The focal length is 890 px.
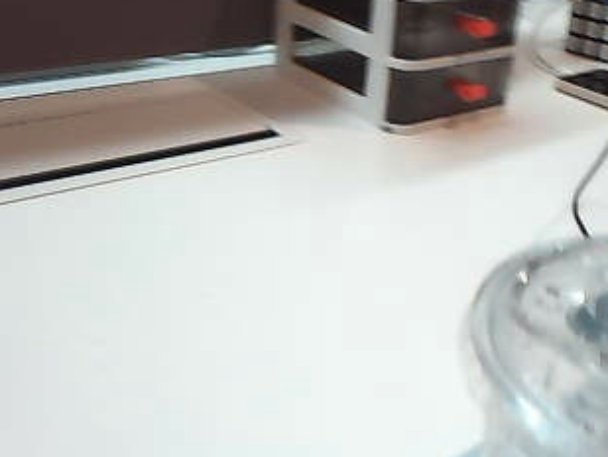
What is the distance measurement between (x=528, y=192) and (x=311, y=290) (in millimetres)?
202

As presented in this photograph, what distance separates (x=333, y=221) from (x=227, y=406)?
178 millimetres

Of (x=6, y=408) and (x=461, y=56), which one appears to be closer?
(x=6, y=408)

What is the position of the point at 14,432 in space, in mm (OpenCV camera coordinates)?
(-107, 76, 355)

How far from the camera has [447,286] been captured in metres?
0.469

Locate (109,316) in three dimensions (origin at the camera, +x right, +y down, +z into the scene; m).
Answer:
(-0.088, 0.040, 0.427)

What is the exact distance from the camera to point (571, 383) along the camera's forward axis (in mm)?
160

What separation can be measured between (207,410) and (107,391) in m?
0.042

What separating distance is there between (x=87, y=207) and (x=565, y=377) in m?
0.399

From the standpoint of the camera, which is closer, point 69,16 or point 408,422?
point 408,422

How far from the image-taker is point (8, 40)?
0.637 metres

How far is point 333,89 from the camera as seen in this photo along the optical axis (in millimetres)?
704

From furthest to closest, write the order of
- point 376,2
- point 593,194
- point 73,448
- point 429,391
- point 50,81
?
point 50,81 → point 376,2 → point 593,194 → point 429,391 → point 73,448

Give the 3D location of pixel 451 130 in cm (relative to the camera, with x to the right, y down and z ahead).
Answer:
(11.2, -7.5, 67.2)

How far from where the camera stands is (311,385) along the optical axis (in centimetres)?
38.9

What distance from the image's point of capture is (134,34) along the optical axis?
68.5 cm

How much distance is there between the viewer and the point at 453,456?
1.156ft

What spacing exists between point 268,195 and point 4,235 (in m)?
0.148

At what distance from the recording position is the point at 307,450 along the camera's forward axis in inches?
13.90

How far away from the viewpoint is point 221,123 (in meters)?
0.652

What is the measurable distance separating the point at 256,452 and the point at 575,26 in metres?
0.682

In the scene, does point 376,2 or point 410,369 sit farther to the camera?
point 376,2

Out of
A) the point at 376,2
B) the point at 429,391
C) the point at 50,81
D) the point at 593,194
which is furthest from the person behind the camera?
the point at 50,81
